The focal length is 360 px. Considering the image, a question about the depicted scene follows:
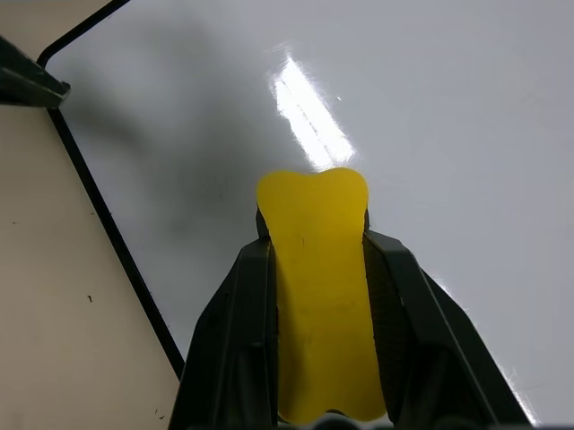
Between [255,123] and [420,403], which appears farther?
[255,123]

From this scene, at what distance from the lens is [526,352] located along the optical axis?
10.9 cm

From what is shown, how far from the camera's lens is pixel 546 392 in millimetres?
107

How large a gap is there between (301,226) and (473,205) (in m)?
0.064

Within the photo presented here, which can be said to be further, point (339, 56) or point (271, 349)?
point (339, 56)

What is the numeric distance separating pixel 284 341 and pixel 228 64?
106mm

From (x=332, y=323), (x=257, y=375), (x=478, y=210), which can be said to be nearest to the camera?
(x=257, y=375)

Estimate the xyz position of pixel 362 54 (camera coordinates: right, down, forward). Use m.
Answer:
(0.030, -0.060, 0.131)

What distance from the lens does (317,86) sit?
0.433 feet

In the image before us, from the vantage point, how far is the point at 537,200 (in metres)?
0.117

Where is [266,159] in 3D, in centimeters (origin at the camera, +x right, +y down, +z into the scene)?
(-0.6, -2.0, 13.1)

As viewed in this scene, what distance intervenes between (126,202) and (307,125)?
0.074 meters

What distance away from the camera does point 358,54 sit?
13.2 cm

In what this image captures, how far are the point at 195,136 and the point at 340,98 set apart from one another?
56mm

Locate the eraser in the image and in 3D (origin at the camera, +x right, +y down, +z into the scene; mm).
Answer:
(319, 269), at (9, 14, 90)

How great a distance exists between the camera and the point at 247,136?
13.3 cm

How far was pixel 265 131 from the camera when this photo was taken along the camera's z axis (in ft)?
0.434

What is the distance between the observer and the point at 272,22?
137mm
